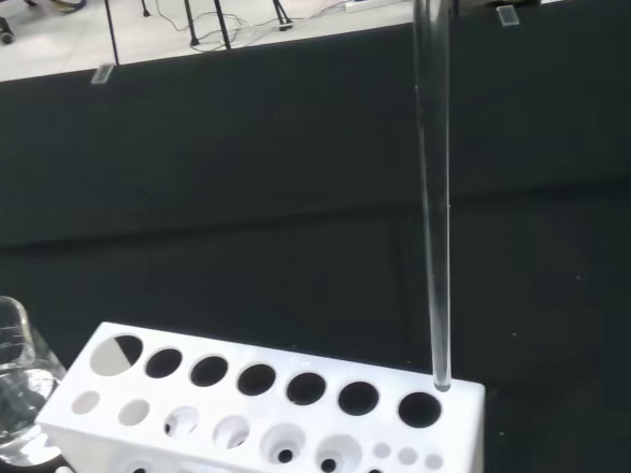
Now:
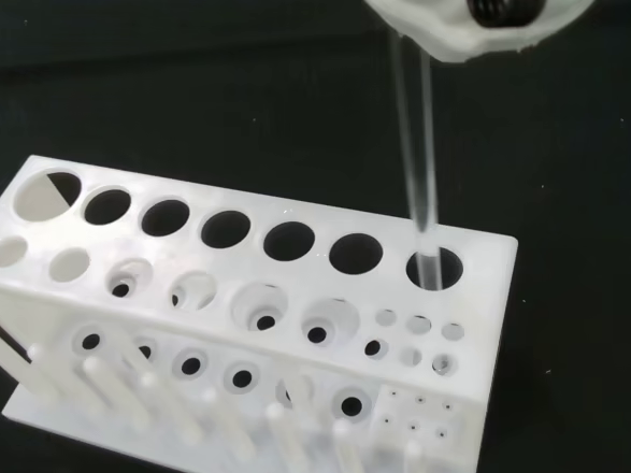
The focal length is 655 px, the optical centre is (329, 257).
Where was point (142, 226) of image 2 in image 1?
[191, 378]
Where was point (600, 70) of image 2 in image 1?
[559, 236]
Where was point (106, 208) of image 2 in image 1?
[163, 363]
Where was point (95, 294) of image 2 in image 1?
[152, 435]
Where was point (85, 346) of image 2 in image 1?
out of view
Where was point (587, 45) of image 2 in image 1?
[548, 215]
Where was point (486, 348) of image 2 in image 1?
out of view
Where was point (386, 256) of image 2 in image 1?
[382, 400]
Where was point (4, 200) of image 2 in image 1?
[82, 359]
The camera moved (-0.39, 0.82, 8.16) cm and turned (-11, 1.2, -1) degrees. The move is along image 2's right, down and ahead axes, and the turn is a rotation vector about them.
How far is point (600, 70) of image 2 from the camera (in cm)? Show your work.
In image 1: (559, 236)
Lens distortion: small
Corrected for the turn = (559, 236) rotated by (11, -1.2, 1) degrees = (551, 112)
Parallax in x = 551 - 600 = -49 px
Pixels from centre = 551 - 329 = 222 px
Depth = (focal length × move right - pixels from centre × move ahead) / parallax = (655 × (-0.39) - 222 × 8.16) / (-49) = (-255.45 - 1811.52) / (-49) = -2066.97 / (-49) = 42.2 cm
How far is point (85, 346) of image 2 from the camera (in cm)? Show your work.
In image 1: out of view, so can't triangulate
Depth by eye ≈ 35.7 cm
